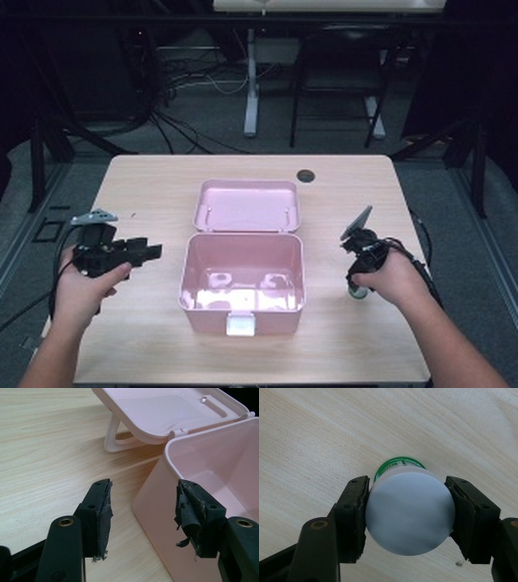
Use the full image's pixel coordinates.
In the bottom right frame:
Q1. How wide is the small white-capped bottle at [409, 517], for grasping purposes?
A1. I'd say 3.7 centimetres.

